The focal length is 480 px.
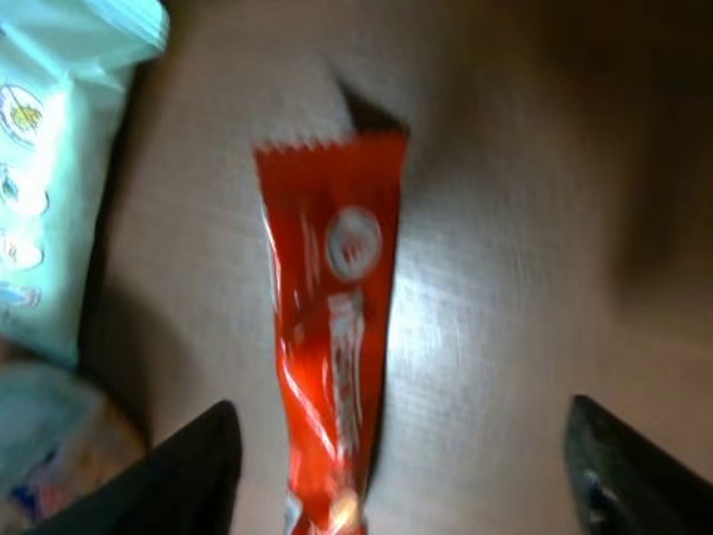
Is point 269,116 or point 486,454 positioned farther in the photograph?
point 486,454

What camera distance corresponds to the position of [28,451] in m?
0.15

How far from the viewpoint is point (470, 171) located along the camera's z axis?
105mm

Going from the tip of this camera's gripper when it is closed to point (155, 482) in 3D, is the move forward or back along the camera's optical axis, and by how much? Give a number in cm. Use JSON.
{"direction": "back", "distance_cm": 2.8}

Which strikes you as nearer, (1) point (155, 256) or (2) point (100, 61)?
(2) point (100, 61)

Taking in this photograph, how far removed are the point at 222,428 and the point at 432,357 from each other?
0.06 m

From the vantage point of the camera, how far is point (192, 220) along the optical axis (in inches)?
5.21

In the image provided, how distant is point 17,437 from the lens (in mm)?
150

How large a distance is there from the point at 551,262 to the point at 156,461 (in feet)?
0.29

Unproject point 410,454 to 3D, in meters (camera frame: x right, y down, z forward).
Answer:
(0.017, 0.058, 0.148)

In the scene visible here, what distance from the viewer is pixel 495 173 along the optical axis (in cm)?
10.3

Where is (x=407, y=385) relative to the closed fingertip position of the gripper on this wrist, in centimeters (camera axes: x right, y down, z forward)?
(0.7, -0.1, 4.2)

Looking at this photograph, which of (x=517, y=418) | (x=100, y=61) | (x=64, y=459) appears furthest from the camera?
(x=64, y=459)

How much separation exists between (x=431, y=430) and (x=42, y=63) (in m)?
0.13

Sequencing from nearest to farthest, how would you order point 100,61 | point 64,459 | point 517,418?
point 100,61 → point 517,418 → point 64,459

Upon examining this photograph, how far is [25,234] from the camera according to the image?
0.377ft

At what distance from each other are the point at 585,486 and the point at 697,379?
52mm

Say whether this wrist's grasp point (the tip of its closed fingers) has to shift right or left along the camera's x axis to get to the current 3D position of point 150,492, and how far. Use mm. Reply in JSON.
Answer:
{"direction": "left", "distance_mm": 34}

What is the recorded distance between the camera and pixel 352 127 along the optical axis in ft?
0.35

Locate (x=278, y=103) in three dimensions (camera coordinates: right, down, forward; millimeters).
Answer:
(-17, -37, 110)

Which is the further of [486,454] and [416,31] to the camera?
[486,454]

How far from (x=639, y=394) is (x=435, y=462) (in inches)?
2.47

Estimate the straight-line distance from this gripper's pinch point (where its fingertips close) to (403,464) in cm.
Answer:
6.4

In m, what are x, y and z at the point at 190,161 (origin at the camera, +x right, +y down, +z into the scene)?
(-0.041, -0.027, 0.124)

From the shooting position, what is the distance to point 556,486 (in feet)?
0.45

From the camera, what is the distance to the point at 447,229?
0.368 feet

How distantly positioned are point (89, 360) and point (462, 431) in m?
0.13
